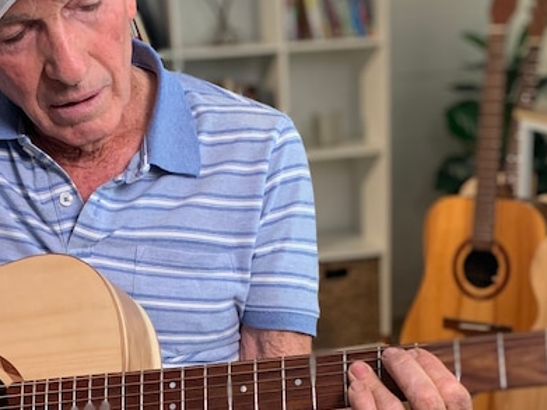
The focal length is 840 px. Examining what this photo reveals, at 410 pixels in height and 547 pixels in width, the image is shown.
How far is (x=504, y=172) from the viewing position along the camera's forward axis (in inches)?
103

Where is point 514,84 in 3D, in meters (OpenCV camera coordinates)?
(0.84, -0.42, 2.95)

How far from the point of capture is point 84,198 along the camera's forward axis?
3.50 feet

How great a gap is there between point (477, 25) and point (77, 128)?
2.57m

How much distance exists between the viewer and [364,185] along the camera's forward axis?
10.5ft

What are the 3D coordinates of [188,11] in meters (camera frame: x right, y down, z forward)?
(-0.32, -0.72, 3.11)

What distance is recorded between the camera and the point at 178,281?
3.40ft

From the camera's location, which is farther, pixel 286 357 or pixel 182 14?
pixel 182 14

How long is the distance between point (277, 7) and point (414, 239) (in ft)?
3.75

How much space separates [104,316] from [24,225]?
0.22m

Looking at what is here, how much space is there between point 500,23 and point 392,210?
1.10m

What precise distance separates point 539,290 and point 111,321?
1357 mm

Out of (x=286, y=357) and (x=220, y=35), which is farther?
(x=220, y=35)

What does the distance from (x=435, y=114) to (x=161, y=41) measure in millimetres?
1129

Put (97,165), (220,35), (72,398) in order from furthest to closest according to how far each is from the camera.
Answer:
(220,35) > (97,165) > (72,398)

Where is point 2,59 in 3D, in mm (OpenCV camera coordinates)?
(-323, -173, 989)

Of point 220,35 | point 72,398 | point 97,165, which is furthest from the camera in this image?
point 220,35

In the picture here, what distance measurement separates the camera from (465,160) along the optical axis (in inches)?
122

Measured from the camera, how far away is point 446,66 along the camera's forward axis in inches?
130

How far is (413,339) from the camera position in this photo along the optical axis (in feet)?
7.57

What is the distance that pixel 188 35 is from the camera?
314 centimetres

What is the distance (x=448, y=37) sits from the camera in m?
3.29
